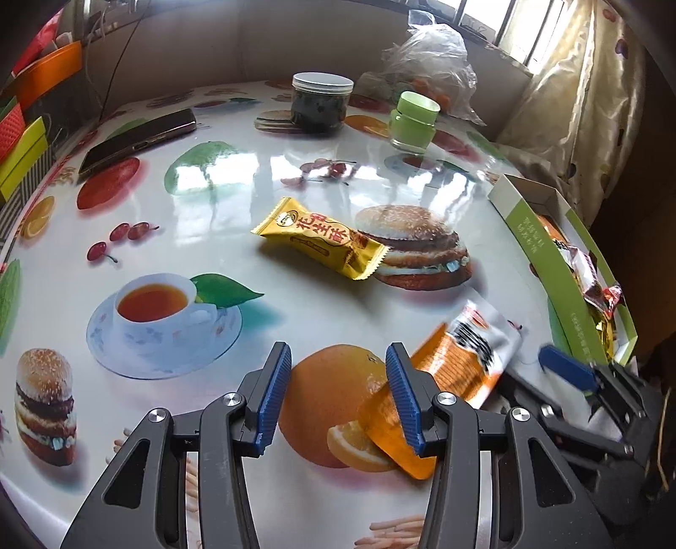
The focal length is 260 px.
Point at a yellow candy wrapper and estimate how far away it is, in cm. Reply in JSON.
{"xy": [339, 246], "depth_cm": 14.8}
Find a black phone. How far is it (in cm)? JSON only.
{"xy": [170, 126], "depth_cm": 21.9}
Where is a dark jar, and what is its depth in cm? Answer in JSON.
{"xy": [320, 99], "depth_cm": 23.4}
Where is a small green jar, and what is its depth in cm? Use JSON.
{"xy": [412, 120], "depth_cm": 23.8}
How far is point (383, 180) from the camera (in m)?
0.224
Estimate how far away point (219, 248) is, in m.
0.156
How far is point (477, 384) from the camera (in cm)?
12.8
